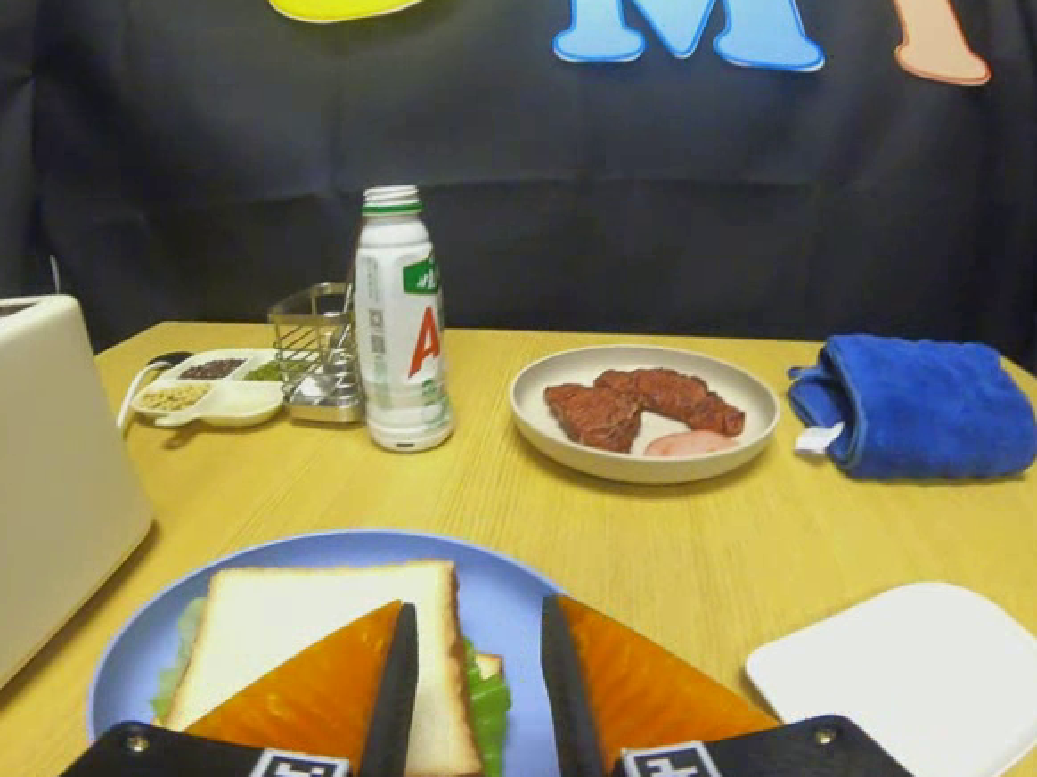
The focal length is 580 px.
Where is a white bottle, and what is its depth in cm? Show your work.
Location: (396, 271)
Edge pixels: (355, 322), (442, 314)
Span in pixels = √((442 - 355)² + (322 - 314)²) = 87 px
Real span ≈ 5.9 cm
Depth = focal length × real span / span in pixels = 580 × 5.9 / 87 = 39.3 cm
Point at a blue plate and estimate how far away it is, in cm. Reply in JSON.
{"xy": [499, 588], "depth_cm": 26.7}
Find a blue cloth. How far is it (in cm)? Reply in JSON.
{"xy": [927, 405], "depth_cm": 34.3}
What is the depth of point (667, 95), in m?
0.62
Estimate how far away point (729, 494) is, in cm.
36.0
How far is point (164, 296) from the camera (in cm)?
78.8
